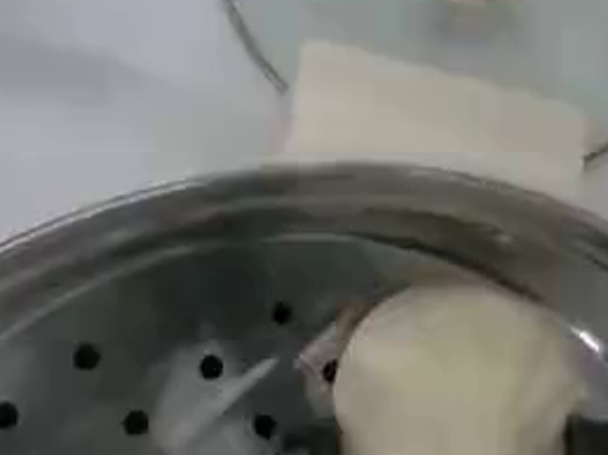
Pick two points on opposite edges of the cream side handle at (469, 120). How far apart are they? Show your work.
Real size ≈ 7.3 cm
Endpoints: (291, 99), (585, 135)
Apparent size = √((585 - 291)² + (135 - 99)²) = 296 px
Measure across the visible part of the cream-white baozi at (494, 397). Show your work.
Real size ≈ 6.5 cm
Endpoints: (332, 397), (583, 397)
Apparent size = 583 - 332 = 251 px
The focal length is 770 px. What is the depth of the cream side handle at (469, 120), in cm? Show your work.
Depth = focal length × real size / apparent size = 770 × 7.3 / 296 = 19.0 cm
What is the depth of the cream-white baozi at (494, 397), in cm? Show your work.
Depth = focal length × real size / apparent size = 770 × 6.5 / 251 = 19.9 cm
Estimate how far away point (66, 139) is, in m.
0.347
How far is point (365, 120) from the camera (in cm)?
17.7
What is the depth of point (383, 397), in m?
0.192
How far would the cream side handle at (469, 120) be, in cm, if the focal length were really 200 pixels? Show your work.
Depth = focal length × real size / apparent size = 200 × 7.3 / 296 = 4.9 cm
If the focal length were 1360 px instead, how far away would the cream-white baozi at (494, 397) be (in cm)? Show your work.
Depth = focal length × real size / apparent size = 1360 × 6.5 / 251 = 35.2 cm
